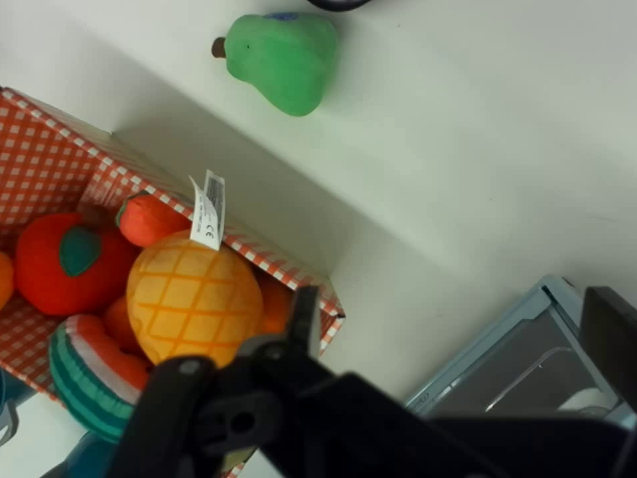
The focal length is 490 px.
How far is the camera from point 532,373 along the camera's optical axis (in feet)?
0.951

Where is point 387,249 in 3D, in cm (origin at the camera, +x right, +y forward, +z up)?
(5.6, 39.1, -0.8)

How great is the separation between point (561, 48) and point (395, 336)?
0.826 feet

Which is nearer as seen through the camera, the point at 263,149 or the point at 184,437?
the point at 184,437

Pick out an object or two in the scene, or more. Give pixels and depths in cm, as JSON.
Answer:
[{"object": "green plush pear", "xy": [288, 59], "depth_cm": 32.0}]

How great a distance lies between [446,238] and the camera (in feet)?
1.241

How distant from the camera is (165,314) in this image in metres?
0.290

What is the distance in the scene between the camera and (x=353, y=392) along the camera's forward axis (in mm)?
93

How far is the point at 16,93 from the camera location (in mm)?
323

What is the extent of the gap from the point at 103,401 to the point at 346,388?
0.939 feet

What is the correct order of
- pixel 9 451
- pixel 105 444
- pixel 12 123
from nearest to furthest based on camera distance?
pixel 12 123
pixel 105 444
pixel 9 451

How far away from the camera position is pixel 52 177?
394 millimetres

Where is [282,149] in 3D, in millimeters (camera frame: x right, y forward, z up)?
(-28, 393, 72)

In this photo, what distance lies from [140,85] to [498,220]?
0.307m

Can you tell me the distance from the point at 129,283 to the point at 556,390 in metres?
0.263

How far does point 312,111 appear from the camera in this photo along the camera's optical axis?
345mm

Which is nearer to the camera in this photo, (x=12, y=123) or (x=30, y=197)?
(x=12, y=123)

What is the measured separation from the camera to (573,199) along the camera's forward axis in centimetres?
35.1
